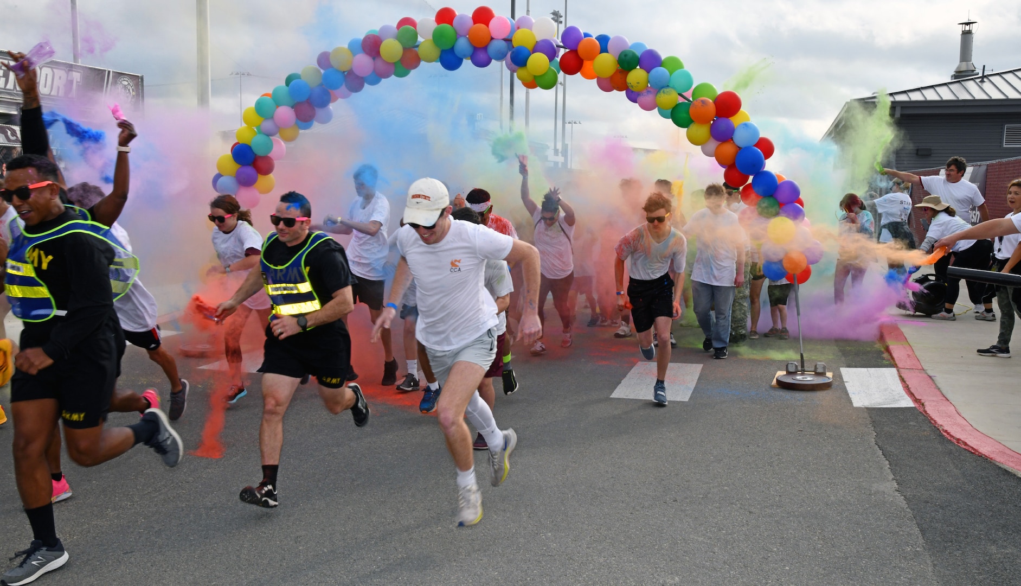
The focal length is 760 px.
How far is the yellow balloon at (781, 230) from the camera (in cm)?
719.5
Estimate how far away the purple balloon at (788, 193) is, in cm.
726.2
